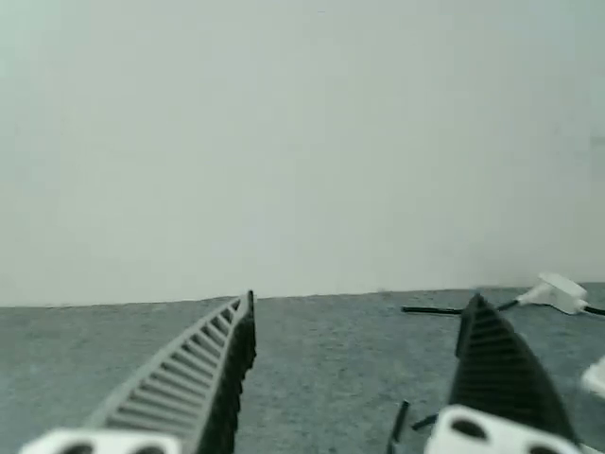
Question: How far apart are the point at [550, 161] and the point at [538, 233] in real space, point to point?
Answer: about 8.2 cm

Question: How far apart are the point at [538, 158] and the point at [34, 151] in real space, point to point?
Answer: about 53.1 cm

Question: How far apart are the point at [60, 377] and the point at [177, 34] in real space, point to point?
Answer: about 33.3 cm

